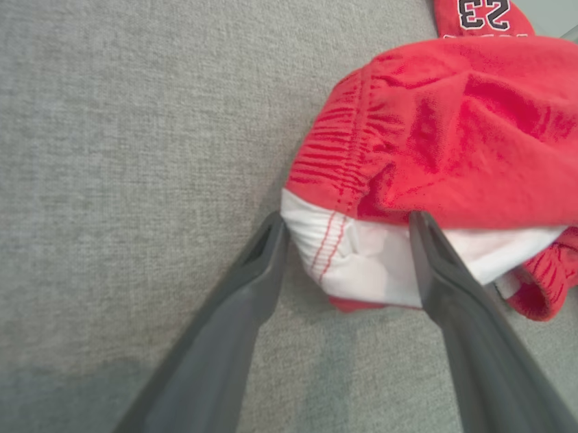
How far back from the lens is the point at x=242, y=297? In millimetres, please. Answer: Maybe 77 millimetres.
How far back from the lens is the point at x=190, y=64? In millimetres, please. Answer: Maybe 124 millimetres.
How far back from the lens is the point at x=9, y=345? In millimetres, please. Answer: Maybe 84 millimetres.
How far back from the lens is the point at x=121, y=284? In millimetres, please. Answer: Maybe 96 millimetres.
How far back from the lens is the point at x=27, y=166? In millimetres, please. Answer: Maybe 95 millimetres.
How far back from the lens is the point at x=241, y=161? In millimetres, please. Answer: Maybe 120 millimetres.
